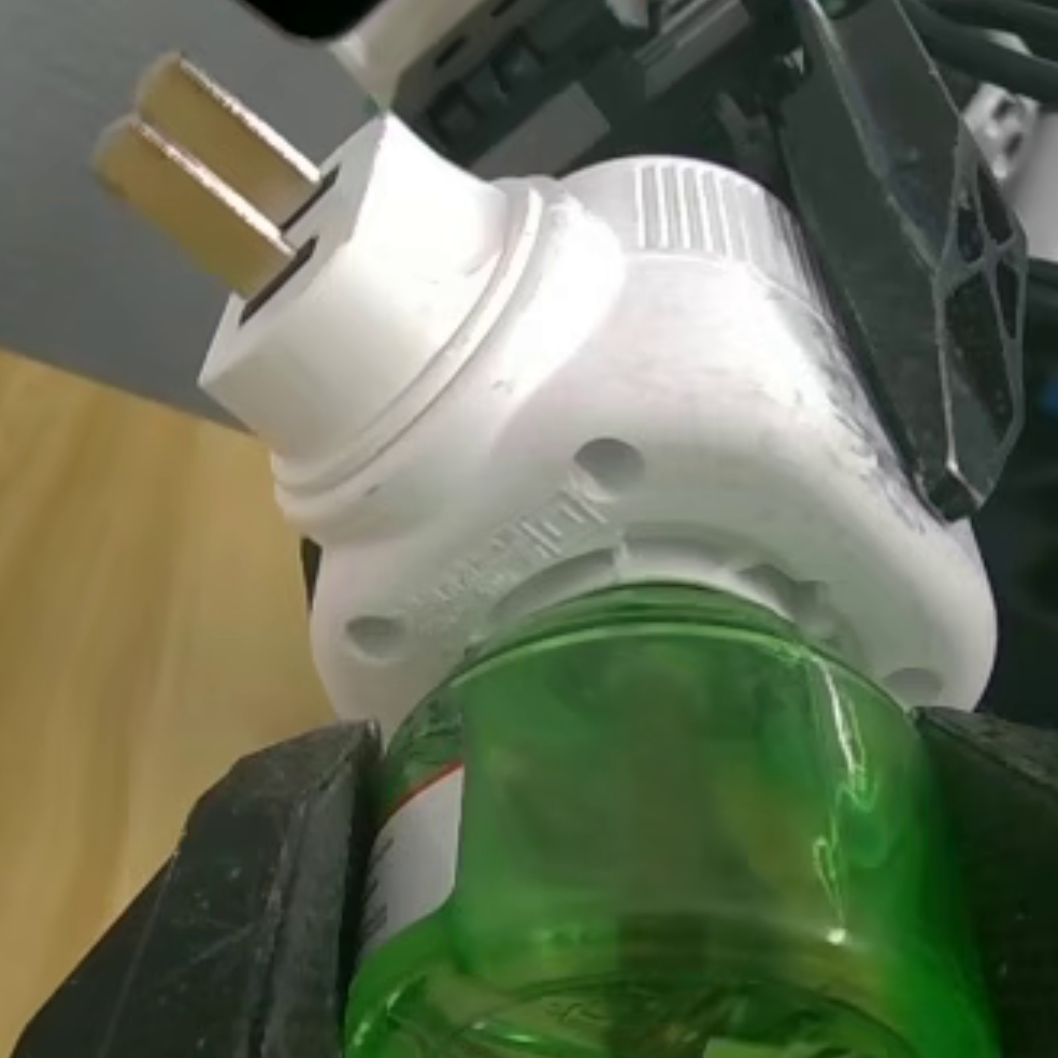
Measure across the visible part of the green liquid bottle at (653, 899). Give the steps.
Actual size ≈ 3.6 cm
Endpoints: (366, 899), (956, 899)
Size in the image = 956 − 366 = 590 px
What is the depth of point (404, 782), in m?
0.083
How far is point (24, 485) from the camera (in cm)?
46.9
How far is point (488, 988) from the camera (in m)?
0.072
